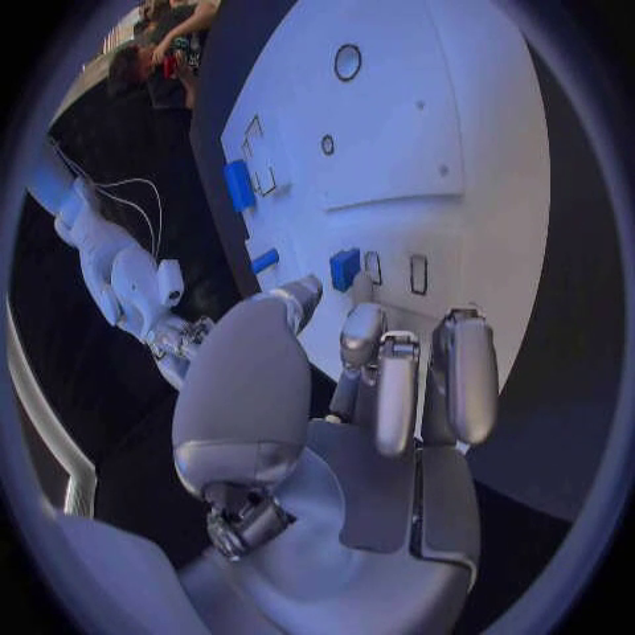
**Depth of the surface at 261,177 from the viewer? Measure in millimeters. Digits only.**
173

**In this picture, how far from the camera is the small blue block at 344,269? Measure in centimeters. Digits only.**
12.5

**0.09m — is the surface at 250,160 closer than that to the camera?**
No

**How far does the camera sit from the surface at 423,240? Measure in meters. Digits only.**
0.097

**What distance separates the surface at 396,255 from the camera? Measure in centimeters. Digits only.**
11.6

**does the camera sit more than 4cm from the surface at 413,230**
Yes

